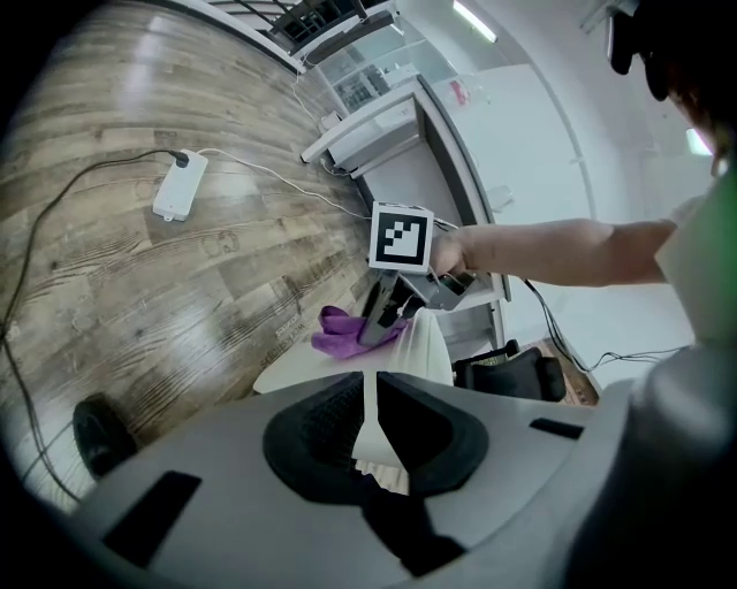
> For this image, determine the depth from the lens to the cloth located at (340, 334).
26.1 cm
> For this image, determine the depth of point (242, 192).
45.4 cm
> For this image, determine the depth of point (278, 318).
47.1 cm
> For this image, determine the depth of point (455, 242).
20.3 cm
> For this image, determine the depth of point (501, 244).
18.7 cm
